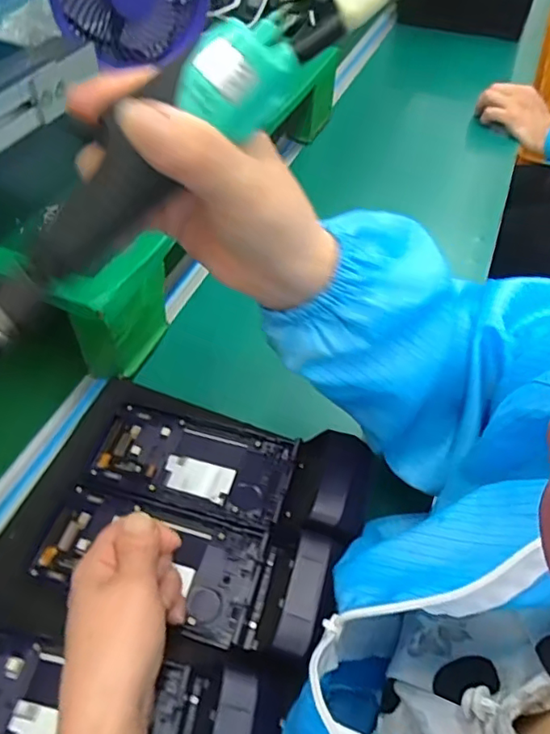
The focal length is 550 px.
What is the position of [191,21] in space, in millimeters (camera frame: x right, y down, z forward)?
(-91, -372, 578)

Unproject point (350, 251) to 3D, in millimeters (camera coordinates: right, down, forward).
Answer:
(41, -64, 304)

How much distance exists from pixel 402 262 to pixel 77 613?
271mm

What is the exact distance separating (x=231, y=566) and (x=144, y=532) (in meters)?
0.087

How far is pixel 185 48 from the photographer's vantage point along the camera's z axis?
1.953 ft

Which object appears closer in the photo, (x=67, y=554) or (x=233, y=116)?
(x=233, y=116)

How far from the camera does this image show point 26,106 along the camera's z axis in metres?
0.462

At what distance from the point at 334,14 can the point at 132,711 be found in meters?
0.345

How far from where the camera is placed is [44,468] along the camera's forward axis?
452mm

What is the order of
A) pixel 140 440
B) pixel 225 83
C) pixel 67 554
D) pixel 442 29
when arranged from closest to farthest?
pixel 225 83, pixel 67 554, pixel 140 440, pixel 442 29

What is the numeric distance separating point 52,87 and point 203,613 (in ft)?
1.474

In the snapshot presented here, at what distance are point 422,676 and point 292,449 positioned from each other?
0.697ft

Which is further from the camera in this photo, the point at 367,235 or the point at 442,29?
the point at 442,29

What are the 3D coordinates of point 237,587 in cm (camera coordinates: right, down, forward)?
(-2.7, 15.7, 39.3)

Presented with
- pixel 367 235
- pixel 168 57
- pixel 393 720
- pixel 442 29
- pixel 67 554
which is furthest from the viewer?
pixel 442 29

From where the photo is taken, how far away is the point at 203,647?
0.364m

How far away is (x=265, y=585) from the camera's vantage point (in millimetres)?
398

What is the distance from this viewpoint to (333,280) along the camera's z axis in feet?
0.984

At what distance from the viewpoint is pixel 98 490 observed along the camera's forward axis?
1.423 ft

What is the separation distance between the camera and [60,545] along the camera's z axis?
40.5 cm

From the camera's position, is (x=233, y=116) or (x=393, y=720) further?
(x=393, y=720)

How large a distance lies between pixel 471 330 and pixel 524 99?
0.636 metres

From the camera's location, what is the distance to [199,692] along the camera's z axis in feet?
1.162
